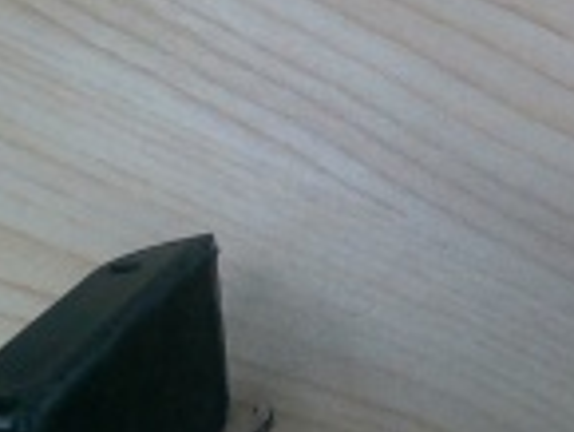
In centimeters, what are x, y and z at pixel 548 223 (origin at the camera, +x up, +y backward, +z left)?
(-0.1, -11.1, -3.5)

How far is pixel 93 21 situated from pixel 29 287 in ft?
0.146

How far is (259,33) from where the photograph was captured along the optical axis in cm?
13.6

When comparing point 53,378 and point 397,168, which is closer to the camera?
point 53,378

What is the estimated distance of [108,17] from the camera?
5.63 inches

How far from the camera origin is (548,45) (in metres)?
0.124

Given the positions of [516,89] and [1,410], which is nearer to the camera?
[1,410]

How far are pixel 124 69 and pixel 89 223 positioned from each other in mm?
26

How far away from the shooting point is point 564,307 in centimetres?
10.5

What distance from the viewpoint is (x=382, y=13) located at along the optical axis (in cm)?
13.3

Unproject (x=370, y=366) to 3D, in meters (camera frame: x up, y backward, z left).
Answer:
(-0.019, -0.107, -0.010)

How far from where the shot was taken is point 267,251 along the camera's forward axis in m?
0.118

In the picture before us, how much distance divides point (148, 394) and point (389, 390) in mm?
37

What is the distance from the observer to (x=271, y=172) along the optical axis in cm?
12.4

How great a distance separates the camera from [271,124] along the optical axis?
0.128 m

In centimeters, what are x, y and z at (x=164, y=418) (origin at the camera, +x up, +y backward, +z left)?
(-1.8, -8.2, 1.1)

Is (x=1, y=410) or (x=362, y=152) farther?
(x=362, y=152)

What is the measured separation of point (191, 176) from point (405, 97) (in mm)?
32

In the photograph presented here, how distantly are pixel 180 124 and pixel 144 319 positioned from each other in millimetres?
57

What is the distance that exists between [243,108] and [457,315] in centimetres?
4.5

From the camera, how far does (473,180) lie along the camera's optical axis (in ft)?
0.382
